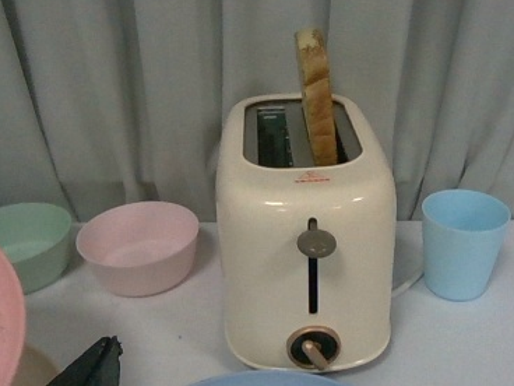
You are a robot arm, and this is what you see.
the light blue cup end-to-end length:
10.0 centimetres
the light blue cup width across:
6.4 centimetres
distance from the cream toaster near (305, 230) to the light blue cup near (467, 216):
22.5 centimetres
